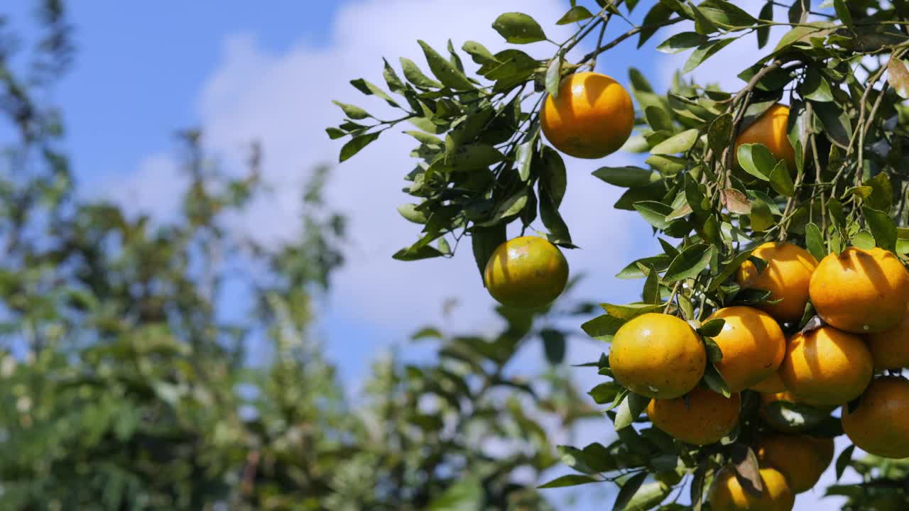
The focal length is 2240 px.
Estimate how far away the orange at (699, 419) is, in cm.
166.7
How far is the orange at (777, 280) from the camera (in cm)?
166.1
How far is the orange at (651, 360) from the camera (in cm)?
160.1
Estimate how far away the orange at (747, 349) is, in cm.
162.6
